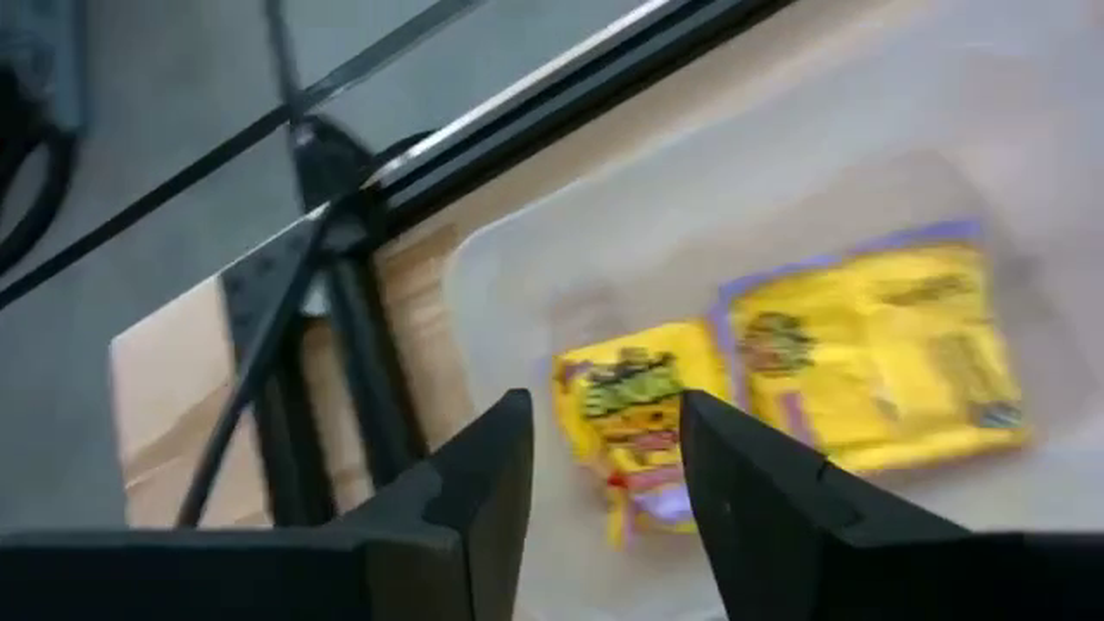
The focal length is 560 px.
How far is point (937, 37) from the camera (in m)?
0.210
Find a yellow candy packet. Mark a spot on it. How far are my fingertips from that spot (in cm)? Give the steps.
Where the fingertips would meet: pixel (608, 413), depth: about 11.0 cm
Yellow candy packet: pixel (859, 342), depth: about 18.3 cm
Forward = object depth - fingertip depth = 18.3 - 11.0 = 7.3 cm
Right of the fingertips: about 9.0 cm
Down from the fingertips: about -1.0 cm
Distance = sqrt(forward^2 + right^2 + down^2) = sqrt(7.3^2 + 9.0^2 + (-1.0)^2) = 11.6 cm
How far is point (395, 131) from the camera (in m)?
1.398
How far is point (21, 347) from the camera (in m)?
1.753
